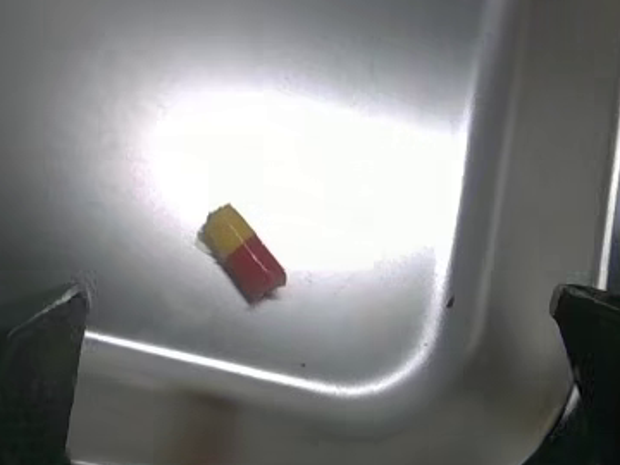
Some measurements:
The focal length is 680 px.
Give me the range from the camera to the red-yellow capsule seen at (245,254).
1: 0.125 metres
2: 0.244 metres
1: 0.125 metres
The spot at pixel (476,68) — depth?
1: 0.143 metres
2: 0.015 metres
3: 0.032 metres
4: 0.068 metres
1: 0.143 metres
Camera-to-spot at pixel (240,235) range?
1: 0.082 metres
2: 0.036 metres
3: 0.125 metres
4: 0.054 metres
3: 0.125 metres
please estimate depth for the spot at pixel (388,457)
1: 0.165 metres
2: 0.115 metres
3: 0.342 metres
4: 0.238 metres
2: 0.115 metres
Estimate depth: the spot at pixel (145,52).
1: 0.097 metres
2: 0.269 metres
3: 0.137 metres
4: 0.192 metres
3: 0.137 metres
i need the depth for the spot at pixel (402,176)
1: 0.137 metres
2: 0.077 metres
1: 0.137 metres
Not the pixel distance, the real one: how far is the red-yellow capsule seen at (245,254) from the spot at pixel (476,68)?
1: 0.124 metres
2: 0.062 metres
2: 0.062 metres
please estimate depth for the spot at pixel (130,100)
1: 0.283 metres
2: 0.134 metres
2: 0.134 metres
